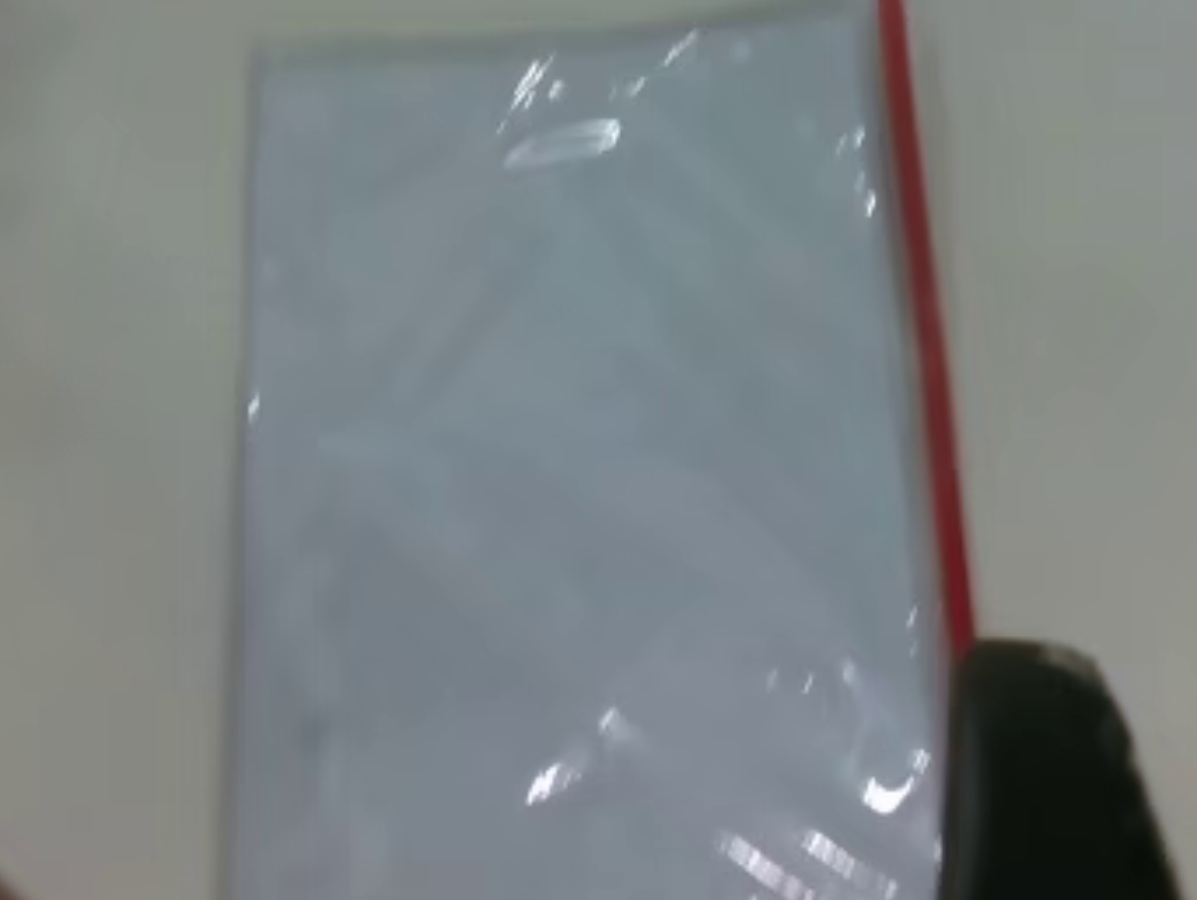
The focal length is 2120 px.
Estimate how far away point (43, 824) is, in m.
0.655
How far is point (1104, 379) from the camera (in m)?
0.694
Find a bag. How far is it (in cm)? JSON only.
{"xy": [582, 506], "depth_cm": 68.6}
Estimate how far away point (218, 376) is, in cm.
71.3
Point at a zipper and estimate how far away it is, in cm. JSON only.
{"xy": [922, 330], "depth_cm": 70.3}
